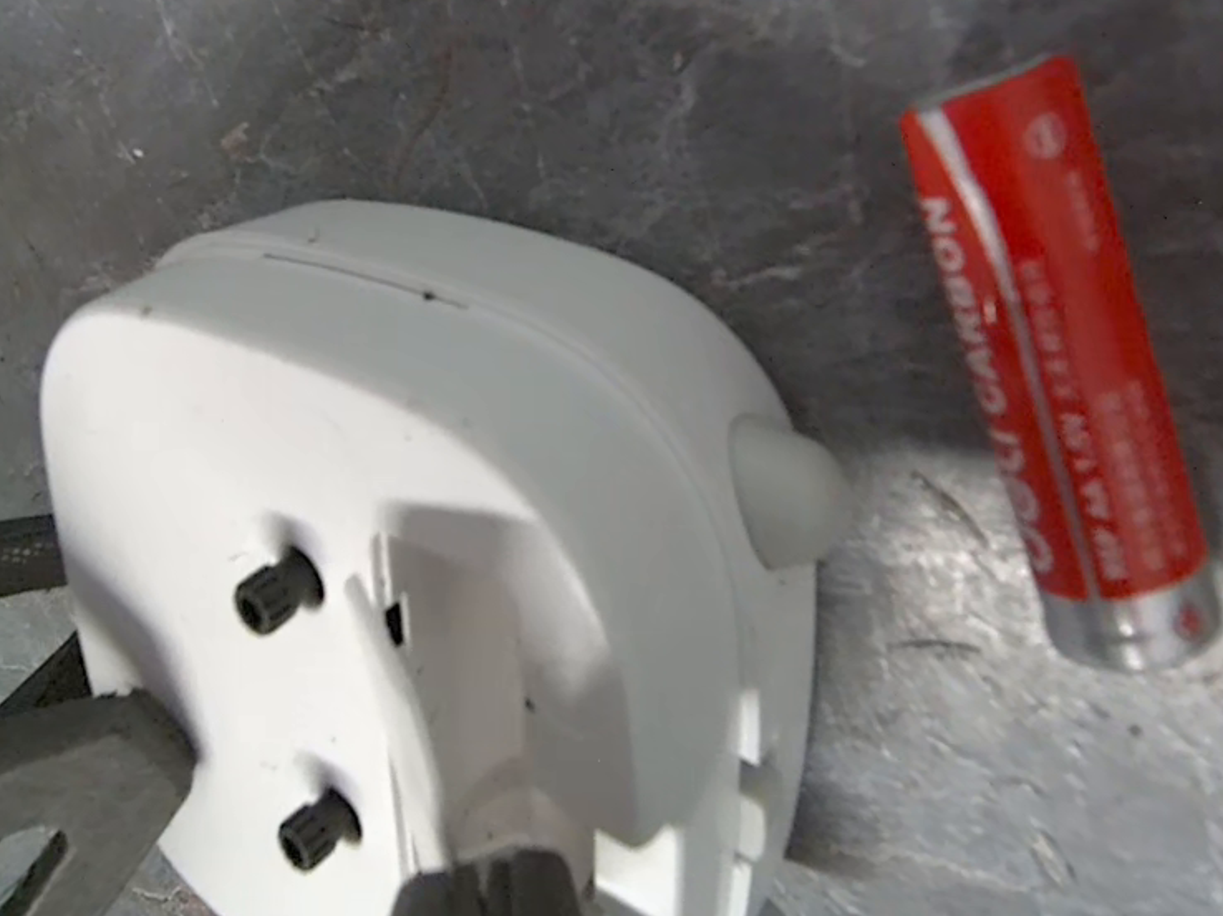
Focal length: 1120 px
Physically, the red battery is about 5 cm in length.
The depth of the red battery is 9 cm.
